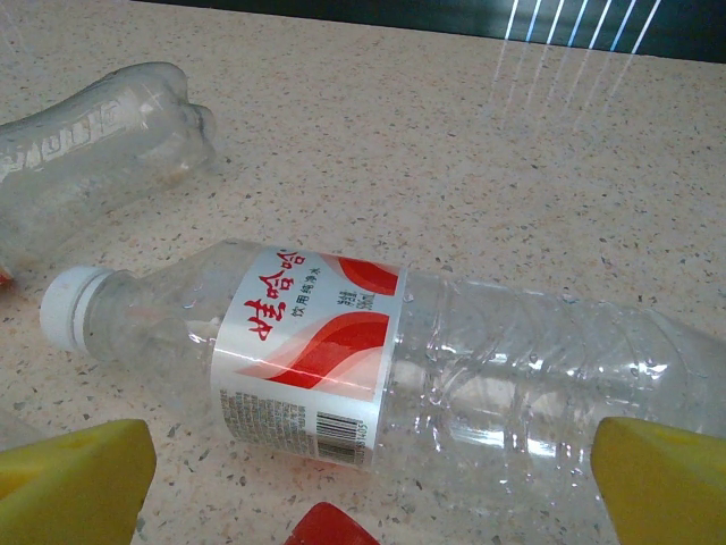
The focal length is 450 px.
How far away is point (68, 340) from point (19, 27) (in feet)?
1.233

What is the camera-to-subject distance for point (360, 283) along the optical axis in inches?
5.35

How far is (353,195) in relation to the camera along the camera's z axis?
0.254 meters

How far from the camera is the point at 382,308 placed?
129mm

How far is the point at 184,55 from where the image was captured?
0.355 metres

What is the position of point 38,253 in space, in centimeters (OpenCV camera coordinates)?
(-14.9, -1.1, 20.1)

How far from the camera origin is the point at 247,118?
0.984 feet

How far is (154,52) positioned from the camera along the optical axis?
356 millimetres

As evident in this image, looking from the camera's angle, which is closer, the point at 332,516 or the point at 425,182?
the point at 332,516

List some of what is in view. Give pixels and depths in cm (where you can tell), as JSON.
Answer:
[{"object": "red Chinese-lettered label", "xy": [306, 341], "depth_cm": 12.2}, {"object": "clear bottle", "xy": [511, 363]}]

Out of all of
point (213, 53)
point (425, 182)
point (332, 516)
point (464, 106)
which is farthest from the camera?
point (213, 53)

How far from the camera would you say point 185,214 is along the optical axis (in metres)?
0.241

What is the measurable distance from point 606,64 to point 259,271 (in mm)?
374

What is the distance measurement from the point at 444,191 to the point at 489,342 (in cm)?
15.2

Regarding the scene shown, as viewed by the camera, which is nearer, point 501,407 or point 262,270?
point 501,407

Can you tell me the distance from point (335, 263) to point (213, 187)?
0.469 ft

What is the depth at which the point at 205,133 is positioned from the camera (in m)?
0.239

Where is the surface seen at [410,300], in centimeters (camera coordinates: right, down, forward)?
(1.3, 0.7, 13.2)
